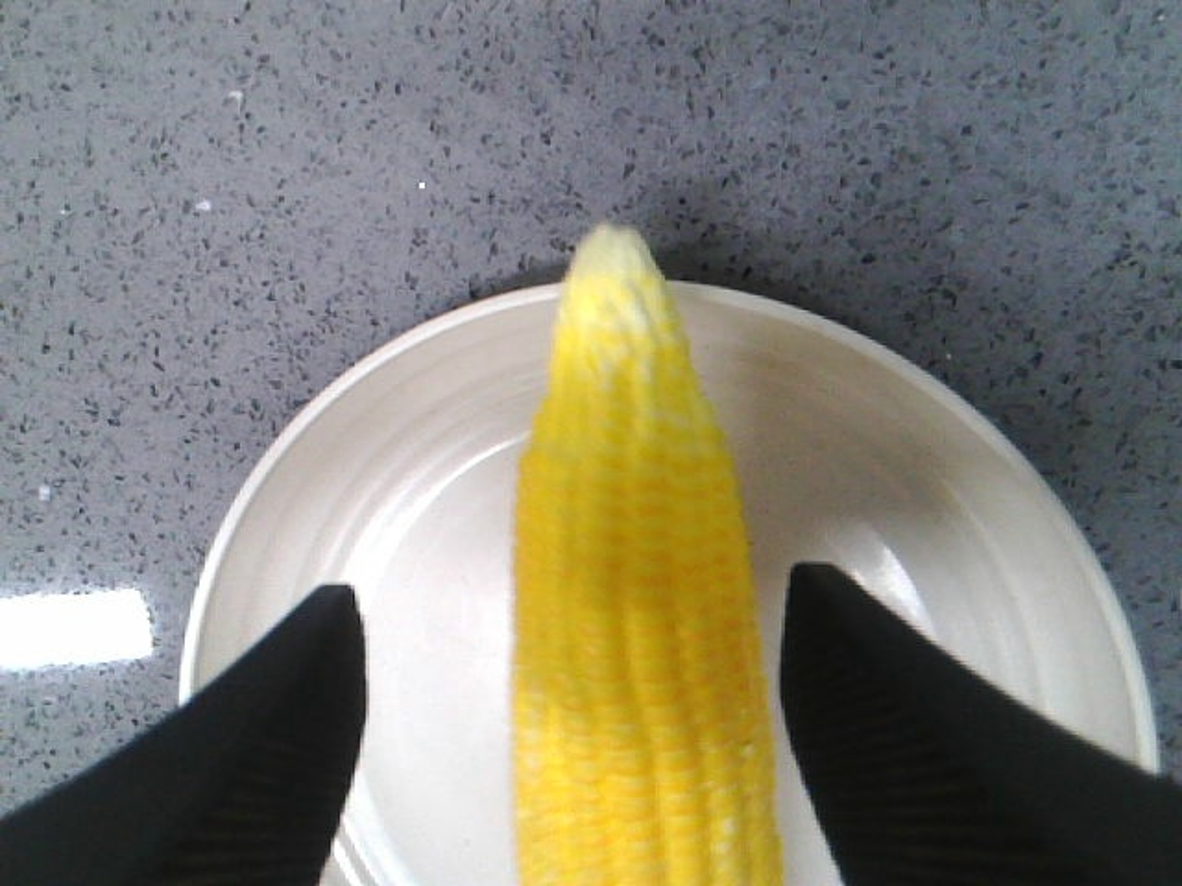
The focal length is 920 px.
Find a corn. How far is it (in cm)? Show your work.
Pixel: (641, 715)
Endpoints: (516, 563), (748, 553)
Span in the image = √((748 - 516)² + (563 - 553)²) = 232 px
Physical span ≈ 3.6 cm
Depth = focal length × physical span / span in the image = 920 × 3.6 / 232 = 14.3 cm
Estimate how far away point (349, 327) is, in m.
0.221
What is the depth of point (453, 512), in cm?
20.7
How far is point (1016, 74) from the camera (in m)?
0.191
